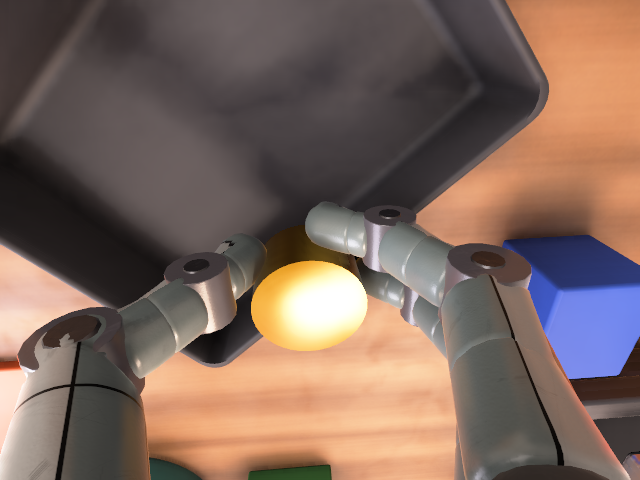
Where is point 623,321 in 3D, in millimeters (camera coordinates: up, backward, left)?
(-38, -159, -142)

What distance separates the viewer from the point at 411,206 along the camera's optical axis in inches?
5.13

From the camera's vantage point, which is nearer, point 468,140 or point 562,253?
point 468,140

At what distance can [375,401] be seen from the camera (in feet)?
0.82

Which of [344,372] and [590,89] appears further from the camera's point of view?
[344,372]

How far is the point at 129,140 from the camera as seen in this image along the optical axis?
15.1cm

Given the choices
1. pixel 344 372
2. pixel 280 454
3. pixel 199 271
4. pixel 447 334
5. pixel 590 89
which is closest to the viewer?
pixel 447 334

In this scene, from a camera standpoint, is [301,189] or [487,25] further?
[301,189]

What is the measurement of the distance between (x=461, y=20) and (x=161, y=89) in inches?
4.71

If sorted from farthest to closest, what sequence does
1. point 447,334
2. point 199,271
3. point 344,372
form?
point 344,372 → point 199,271 → point 447,334

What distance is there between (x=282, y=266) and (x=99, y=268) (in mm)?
94

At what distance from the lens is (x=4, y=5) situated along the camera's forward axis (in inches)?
3.84

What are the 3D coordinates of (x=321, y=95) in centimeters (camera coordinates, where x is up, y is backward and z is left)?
(6.2, -14.7, -0.1)

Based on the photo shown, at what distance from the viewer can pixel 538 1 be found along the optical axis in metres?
0.14

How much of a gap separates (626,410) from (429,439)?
0.13 m

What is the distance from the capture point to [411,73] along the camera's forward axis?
14.5 centimetres

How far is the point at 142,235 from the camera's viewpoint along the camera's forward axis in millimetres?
173

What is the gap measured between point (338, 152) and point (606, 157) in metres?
0.14

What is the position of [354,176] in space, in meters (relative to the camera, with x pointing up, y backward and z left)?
(0.031, -0.165, -0.017)

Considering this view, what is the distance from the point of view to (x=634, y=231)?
0.19 m

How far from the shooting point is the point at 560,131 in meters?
0.16

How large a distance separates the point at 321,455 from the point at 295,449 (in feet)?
0.08

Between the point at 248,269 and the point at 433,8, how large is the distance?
122 mm
